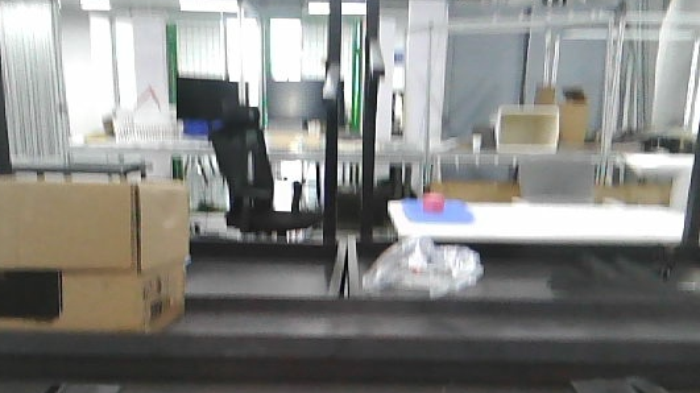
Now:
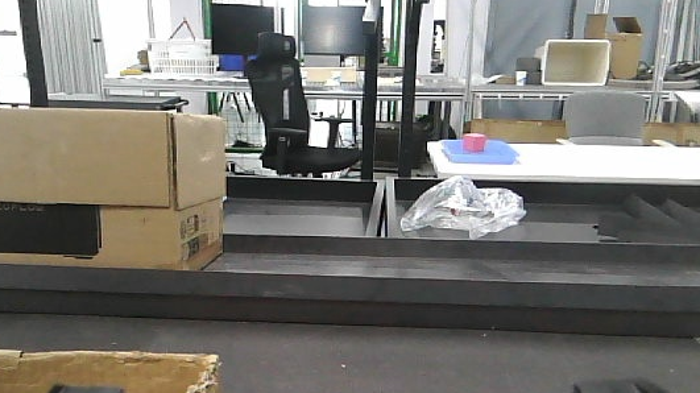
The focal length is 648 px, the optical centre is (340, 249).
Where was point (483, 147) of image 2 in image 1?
[442, 207]
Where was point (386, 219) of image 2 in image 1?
[348, 278]
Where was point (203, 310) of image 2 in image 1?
[165, 372]
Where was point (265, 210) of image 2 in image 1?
[229, 272]
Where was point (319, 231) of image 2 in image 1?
[282, 291]
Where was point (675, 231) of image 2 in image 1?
[625, 286]
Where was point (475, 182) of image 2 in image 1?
[434, 242]
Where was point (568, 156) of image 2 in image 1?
[523, 215]
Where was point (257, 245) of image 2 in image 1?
[220, 306]
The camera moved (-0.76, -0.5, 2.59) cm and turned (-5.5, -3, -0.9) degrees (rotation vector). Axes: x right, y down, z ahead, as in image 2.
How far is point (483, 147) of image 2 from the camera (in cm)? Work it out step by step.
Same point in image 1: (442, 207)
Lens distortion: small
Corrected for the turn = (442, 207) rotated by (5.5, 3, 0.9) degrees = (480, 145)
Shift in x = 480 − 483 = -3 px, too small to triangulate
Depth by eye ≈ 224.5 cm
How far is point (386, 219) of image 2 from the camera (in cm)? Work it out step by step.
Same point in image 1: (348, 278)
Lens distortion: small
Corrected for the turn = (348, 278) rotated by (5.5, 3, 0.9) degrees = (382, 216)
Shift in x = 382 − 386 = -4 px, too small to triangulate
Depth by eye ≈ 148.5 cm
